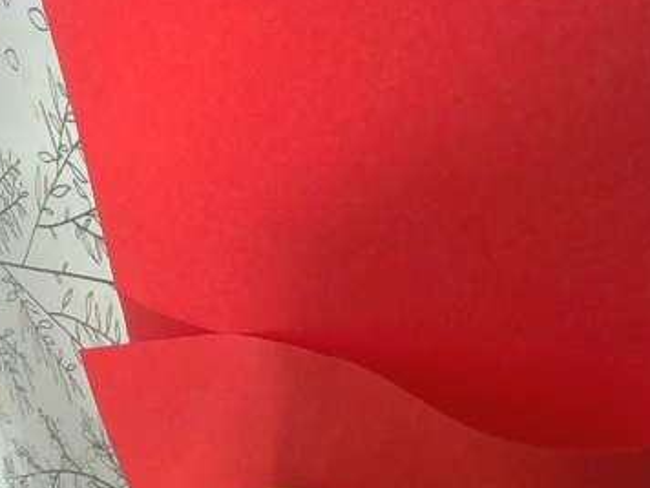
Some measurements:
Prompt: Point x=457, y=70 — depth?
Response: Close to 6.3 cm.

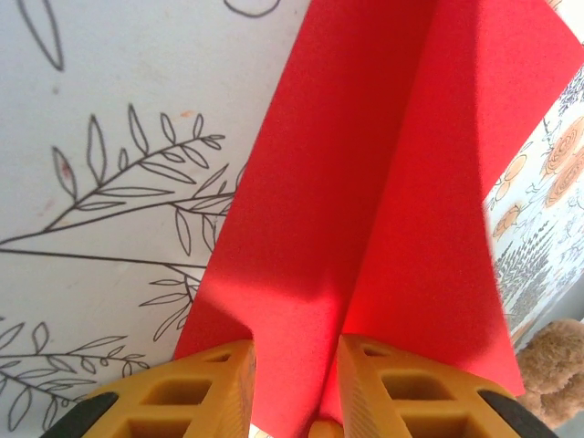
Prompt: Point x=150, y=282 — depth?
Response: Close to 6.3 cm.

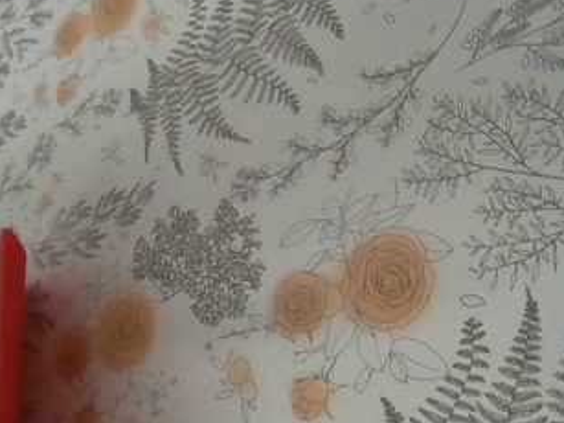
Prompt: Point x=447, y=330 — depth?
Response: Close to 26.4 cm.

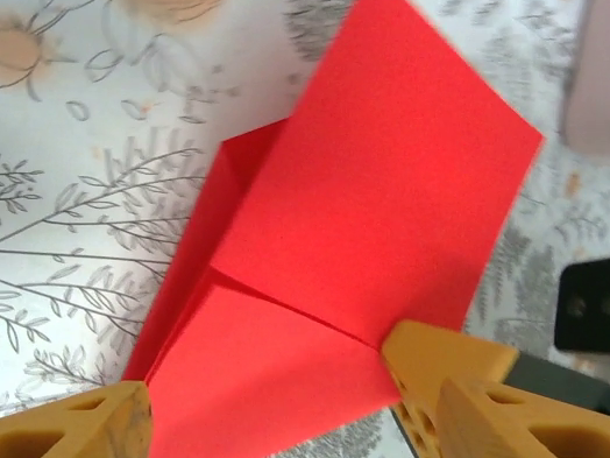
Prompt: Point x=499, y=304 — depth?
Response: Close to 30.9 cm.

